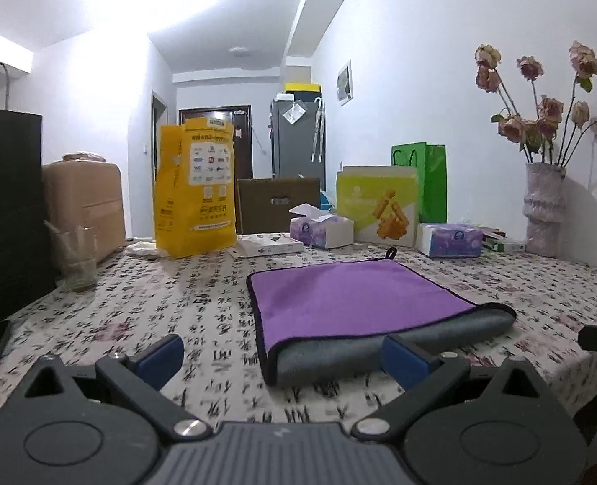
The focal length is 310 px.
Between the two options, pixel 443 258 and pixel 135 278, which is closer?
pixel 135 278

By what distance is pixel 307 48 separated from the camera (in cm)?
341.3

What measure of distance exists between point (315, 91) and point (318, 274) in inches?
132.44

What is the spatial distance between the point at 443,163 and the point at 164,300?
77.1 cm

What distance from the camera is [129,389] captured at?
67 millimetres

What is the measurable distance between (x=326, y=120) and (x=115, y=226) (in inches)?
117.03

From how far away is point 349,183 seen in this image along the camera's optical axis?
805 mm

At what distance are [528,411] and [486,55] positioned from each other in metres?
0.891

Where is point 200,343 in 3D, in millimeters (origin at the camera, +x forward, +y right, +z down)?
(307, -103, 106)

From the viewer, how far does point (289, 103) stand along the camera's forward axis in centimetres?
325.9

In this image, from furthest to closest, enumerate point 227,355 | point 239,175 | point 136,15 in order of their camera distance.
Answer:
point 239,175, point 136,15, point 227,355

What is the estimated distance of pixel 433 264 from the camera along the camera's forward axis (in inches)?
23.63

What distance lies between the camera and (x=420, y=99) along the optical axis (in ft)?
4.617

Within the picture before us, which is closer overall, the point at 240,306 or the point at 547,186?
the point at 240,306

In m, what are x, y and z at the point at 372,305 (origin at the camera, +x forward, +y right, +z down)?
(0.396, 0.098, 0.082)

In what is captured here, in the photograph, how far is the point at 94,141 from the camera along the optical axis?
8.193 ft

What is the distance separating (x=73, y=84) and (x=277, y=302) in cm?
347.0

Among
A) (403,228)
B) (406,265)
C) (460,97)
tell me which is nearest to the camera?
(406,265)

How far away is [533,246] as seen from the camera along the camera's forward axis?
668mm

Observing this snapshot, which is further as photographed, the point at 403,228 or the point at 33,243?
the point at 403,228

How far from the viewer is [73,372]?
0.238 feet

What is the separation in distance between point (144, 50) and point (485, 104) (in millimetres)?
3507

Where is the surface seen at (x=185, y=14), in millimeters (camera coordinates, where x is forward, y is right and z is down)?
(2523, -1157, -2455)
